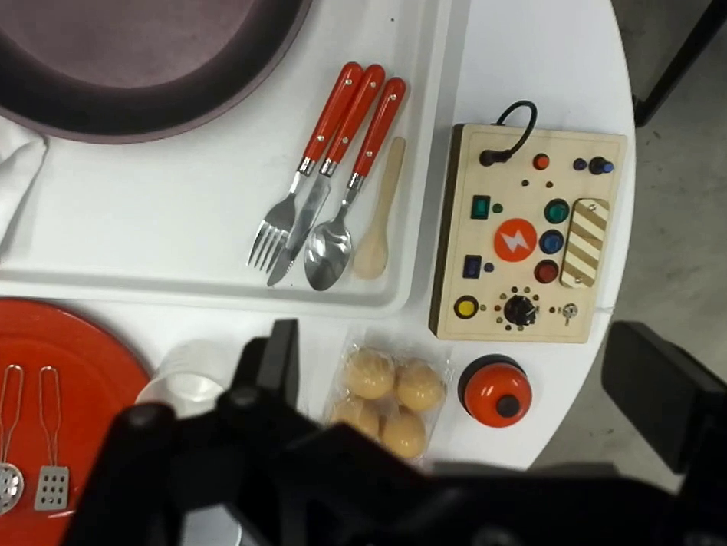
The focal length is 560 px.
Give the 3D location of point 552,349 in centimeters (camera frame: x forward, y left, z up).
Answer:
(56.7, -18.7, -7.6)

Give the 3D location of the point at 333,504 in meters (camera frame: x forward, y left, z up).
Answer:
(0.086, 0.005, -0.036)

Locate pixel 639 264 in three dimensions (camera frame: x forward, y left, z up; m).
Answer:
(1.387, -0.666, 0.020)

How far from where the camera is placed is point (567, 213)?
1.620ft

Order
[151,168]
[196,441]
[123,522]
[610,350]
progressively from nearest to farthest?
1. [123,522]
2. [196,441]
3. [610,350]
4. [151,168]

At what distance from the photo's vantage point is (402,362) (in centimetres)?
50.5

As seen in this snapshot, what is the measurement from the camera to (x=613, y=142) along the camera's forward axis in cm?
49.2

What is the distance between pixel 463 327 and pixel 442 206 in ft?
0.362

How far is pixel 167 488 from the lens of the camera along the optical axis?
88mm

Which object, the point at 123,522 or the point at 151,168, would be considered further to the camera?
the point at 151,168

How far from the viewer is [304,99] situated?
470mm

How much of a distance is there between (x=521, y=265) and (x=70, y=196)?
0.392 meters

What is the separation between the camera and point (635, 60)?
1.247 m

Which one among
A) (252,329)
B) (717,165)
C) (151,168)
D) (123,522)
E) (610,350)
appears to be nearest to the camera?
(123,522)

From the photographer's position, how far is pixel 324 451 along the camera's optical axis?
91 millimetres

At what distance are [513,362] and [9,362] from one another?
0.467 metres

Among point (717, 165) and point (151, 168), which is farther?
point (717, 165)

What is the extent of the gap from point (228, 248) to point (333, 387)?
16.5 cm

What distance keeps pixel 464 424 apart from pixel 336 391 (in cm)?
14.4

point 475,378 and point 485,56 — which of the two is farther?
point 475,378

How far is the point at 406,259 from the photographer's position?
19.20 inches

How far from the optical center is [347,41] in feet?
1.520

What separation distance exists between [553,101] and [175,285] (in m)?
0.369
